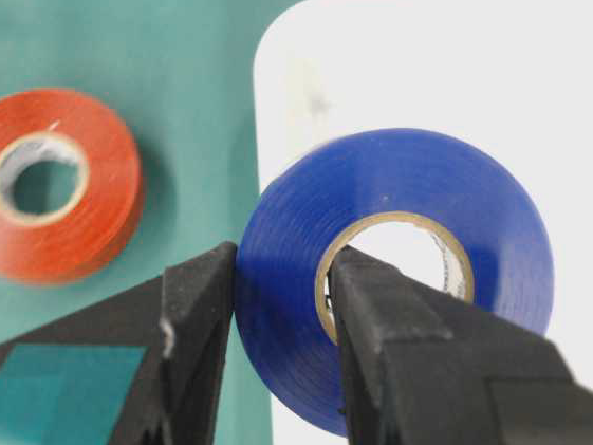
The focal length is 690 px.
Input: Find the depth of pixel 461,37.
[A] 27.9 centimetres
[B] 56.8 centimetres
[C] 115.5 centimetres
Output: A
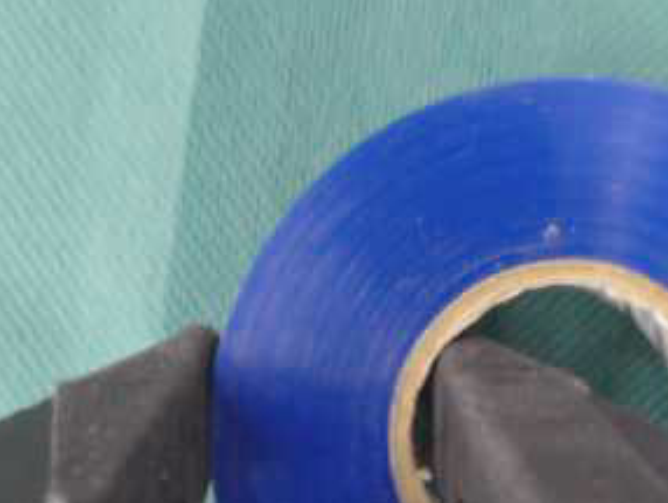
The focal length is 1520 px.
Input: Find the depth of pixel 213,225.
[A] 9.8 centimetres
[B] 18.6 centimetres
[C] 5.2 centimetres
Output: B
